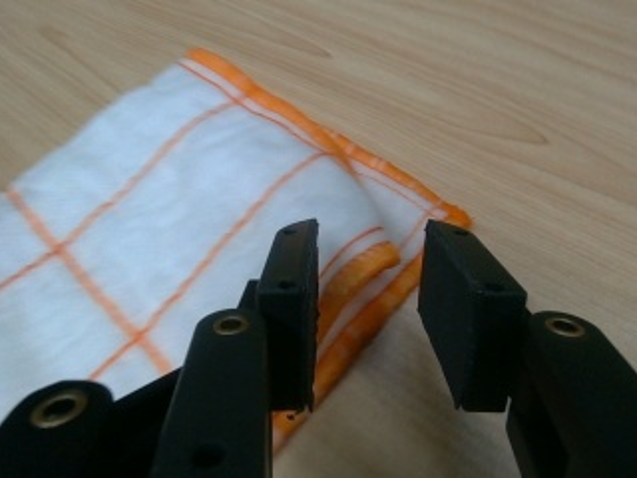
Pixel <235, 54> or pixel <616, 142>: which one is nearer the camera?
Looks like pixel <616, 142>.

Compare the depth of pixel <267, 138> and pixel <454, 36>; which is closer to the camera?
The nearer one is pixel <267, 138>.

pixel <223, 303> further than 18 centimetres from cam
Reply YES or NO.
NO

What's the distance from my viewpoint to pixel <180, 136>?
I'd say 16.6 centimetres.

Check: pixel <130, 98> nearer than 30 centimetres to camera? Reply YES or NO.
YES

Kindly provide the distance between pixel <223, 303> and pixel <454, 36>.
Straight line: 15.1 centimetres.

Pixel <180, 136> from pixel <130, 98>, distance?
Around 3.0 centimetres.

